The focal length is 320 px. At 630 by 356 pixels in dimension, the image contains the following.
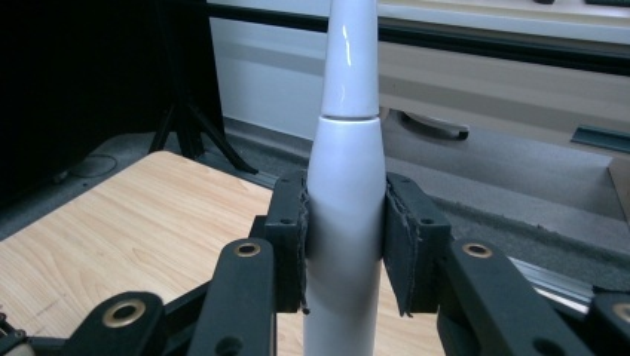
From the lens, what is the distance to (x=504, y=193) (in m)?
1.385

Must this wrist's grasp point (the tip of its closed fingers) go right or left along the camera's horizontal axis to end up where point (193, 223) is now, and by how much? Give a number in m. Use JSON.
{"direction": "left", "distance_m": 0.176}

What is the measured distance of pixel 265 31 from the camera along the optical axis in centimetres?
139.6

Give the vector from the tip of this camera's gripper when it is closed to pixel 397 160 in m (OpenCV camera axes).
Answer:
(0.395, -0.088, 1.461)

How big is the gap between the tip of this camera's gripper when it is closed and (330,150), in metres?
0.030

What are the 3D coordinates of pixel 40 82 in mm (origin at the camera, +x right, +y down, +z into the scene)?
(-943, -330, 1105)

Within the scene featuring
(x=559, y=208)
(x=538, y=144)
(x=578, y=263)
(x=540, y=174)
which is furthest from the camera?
(x=538, y=144)

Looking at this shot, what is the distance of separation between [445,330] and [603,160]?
207.0 cm

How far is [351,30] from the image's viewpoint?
81 millimetres

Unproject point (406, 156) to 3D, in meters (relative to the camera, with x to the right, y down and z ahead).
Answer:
(0.456, -0.105, 1.604)

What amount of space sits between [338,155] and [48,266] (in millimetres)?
461

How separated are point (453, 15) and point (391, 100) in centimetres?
37.9

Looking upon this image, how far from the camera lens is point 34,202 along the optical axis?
4.331ft

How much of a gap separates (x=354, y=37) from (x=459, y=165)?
161.8 cm

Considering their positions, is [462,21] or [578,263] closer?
[462,21]

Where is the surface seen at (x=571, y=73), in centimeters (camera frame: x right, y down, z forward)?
(79.8, -32.5, 99.6)

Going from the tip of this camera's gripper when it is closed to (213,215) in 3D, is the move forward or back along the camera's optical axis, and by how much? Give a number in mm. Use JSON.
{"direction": "forward", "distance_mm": 347}

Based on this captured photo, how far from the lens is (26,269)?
386mm

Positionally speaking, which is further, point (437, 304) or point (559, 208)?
point (559, 208)

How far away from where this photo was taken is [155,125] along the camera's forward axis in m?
1.625

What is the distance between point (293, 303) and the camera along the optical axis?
79 mm

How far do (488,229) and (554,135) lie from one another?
400 millimetres

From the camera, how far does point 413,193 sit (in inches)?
3.46

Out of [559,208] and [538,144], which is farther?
[538,144]

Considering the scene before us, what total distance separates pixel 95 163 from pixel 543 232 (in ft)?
6.428

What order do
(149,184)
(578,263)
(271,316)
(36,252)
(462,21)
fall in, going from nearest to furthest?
(271,316), (36,252), (149,184), (462,21), (578,263)

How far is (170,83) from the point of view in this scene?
1357 millimetres
